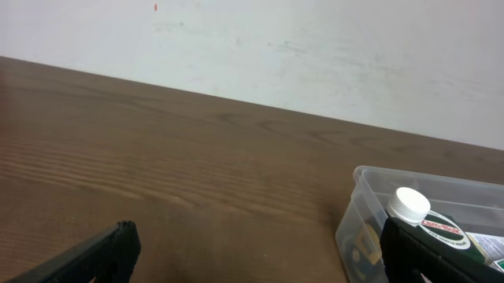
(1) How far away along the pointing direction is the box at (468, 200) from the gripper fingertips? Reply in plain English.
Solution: I'd say 18.0 cm.
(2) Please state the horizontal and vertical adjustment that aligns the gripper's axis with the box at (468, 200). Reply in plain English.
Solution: The gripper should go 26.5 cm right and 13.0 cm down.
